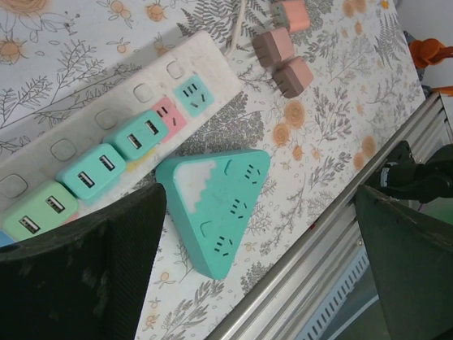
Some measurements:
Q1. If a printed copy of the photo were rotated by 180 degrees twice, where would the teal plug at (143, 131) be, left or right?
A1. Left

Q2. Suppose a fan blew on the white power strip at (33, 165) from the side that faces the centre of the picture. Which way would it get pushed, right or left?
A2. Left

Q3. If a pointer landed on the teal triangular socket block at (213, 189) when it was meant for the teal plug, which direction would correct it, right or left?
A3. Left

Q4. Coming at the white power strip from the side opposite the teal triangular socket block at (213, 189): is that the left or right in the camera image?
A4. Left

